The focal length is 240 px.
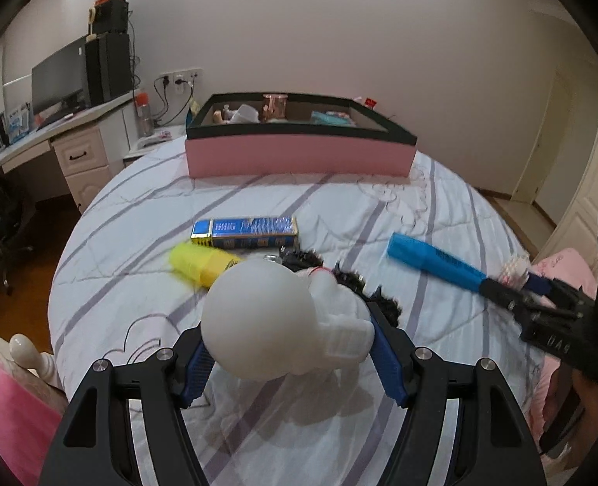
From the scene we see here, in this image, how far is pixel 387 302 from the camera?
137 mm

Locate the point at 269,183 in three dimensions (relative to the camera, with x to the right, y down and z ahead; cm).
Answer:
(-3.1, -6.2, 24.1)

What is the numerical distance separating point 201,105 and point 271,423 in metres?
1.458

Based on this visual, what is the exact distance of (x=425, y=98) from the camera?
1306mm

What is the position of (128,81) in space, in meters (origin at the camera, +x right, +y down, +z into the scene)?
(-0.896, -0.867, 0.806)

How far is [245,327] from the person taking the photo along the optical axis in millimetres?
71

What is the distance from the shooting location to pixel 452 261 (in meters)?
0.167

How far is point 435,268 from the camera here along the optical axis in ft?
0.554

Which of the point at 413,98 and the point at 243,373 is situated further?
the point at 413,98

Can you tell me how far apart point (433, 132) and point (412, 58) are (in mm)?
613

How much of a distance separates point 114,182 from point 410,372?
1.077ft

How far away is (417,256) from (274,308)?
142mm

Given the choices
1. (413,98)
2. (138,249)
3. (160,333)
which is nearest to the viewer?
(160,333)

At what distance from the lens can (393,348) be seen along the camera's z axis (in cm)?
7.6

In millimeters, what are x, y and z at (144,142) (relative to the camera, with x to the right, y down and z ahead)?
(-785, -519, 962)

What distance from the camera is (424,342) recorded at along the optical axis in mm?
127

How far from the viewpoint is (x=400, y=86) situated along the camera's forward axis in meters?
1.232

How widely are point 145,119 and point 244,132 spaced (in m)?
1.224

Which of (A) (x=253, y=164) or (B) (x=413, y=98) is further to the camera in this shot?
(B) (x=413, y=98)

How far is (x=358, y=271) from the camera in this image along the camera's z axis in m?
0.168

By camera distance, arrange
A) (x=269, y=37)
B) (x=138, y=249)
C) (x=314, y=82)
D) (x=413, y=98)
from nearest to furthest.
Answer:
1. (x=138, y=249)
2. (x=269, y=37)
3. (x=314, y=82)
4. (x=413, y=98)

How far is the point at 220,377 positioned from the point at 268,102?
412 mm
